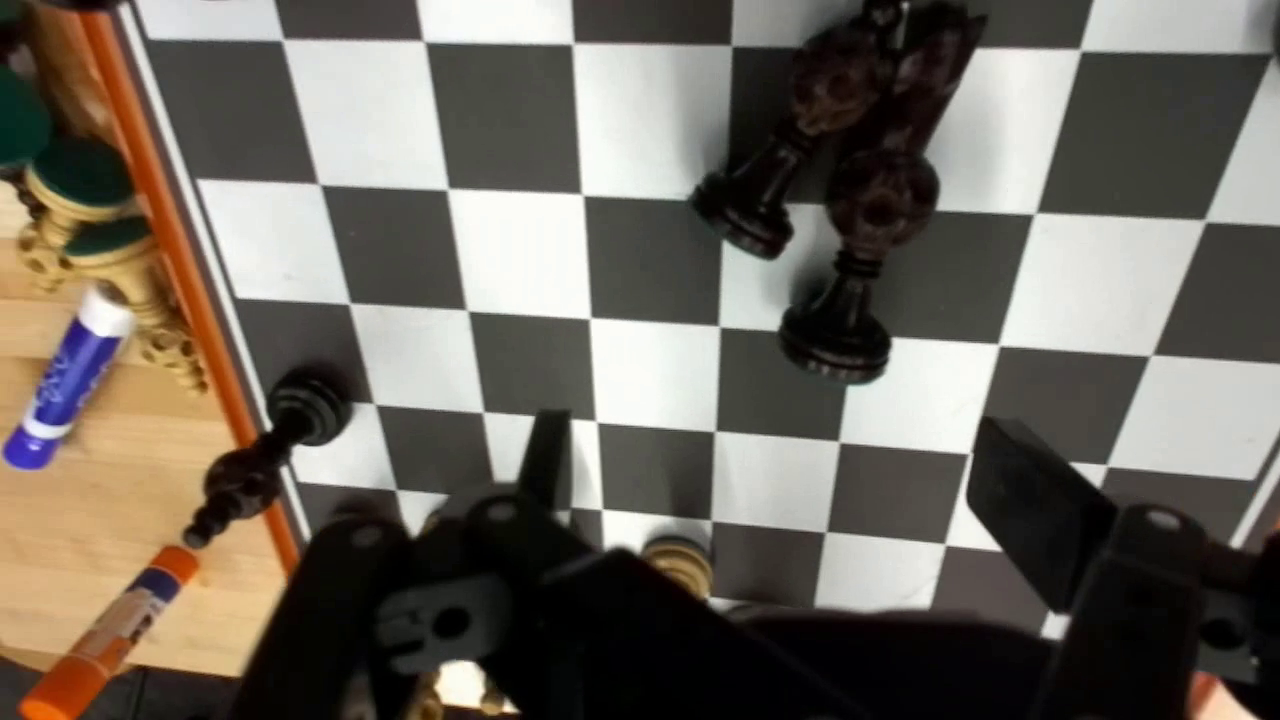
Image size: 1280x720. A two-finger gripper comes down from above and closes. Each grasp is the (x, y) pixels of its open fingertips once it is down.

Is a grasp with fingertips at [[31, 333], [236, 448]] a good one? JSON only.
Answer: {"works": false, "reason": "finger_hits_object"}

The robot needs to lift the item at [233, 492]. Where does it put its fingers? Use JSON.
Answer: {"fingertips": [[163, 425], [344, 510]]}

